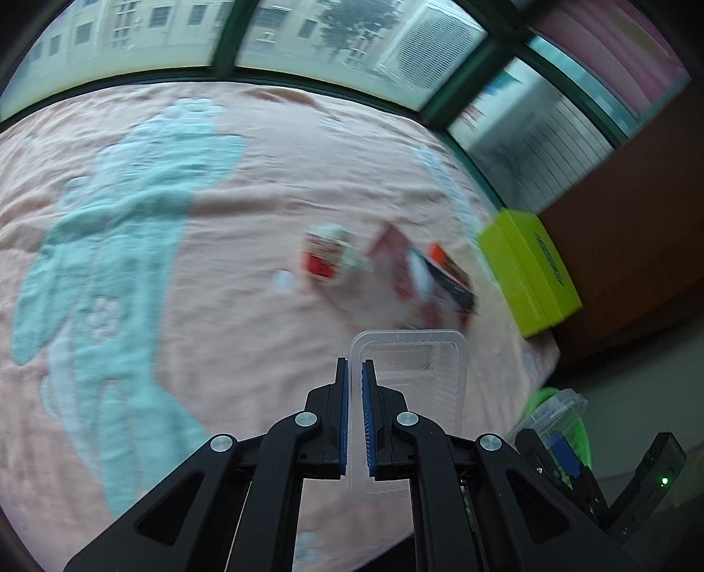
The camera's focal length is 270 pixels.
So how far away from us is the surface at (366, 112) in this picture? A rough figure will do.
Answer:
Looks like 526 millimetres.
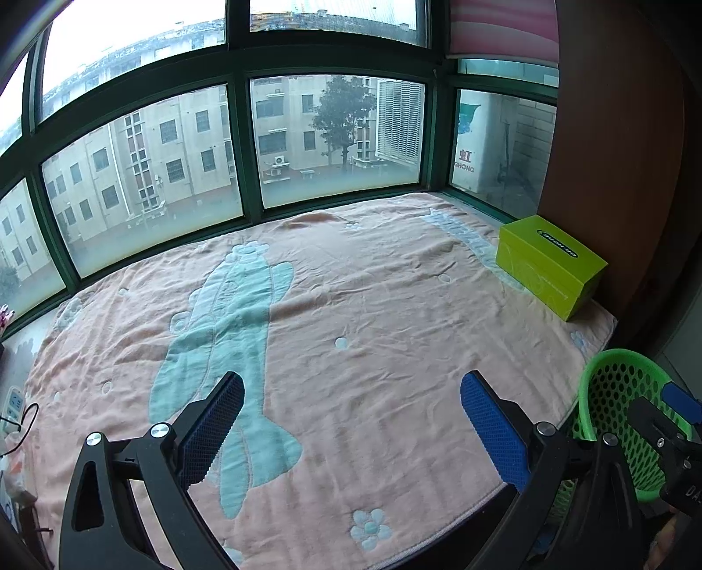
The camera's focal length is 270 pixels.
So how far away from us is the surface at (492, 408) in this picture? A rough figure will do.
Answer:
Looks like 82 millimetres.
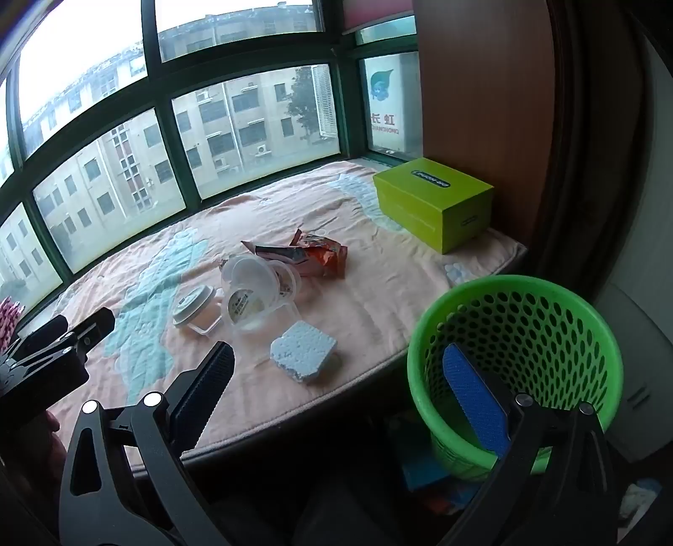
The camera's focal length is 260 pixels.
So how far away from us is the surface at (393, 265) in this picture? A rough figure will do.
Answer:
Looks like 417 millimetres.
